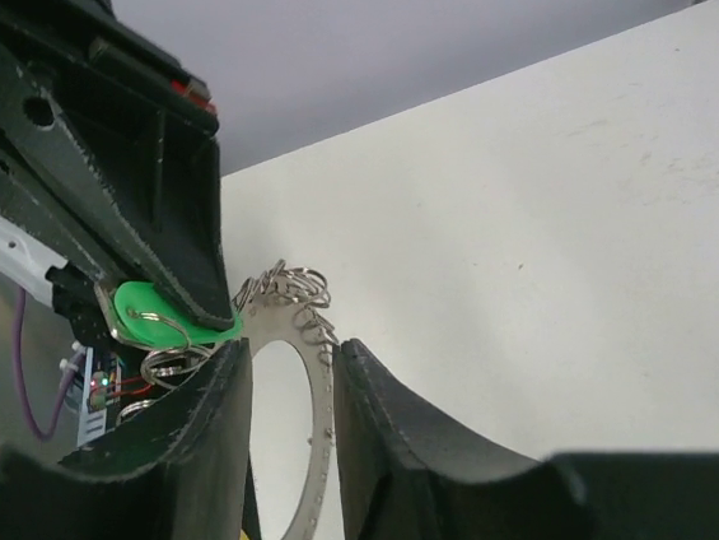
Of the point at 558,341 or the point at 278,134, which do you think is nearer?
the point at 558,341

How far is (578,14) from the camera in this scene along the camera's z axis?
753 mm

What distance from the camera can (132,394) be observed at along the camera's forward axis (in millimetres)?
497

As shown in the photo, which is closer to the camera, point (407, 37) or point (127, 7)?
point (127, 7)

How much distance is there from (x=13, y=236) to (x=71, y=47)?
0.29 metres

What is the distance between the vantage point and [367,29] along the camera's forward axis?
27.26 inches

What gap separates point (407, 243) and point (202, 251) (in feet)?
1.31

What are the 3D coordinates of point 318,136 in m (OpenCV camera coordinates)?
(-0.059, -0.186, 0.776)

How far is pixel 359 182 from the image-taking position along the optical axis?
2.098 feet

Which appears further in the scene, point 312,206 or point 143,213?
point 312,206

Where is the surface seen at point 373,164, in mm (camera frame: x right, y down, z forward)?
(14, -123, 654)

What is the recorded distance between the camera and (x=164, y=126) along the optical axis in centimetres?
18.9

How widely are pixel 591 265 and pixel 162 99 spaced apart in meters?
0.42

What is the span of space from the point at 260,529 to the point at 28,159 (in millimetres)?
337

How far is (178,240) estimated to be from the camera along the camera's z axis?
6.66 inches

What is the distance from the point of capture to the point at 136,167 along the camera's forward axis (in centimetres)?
17.7

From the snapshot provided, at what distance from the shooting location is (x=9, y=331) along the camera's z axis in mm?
608
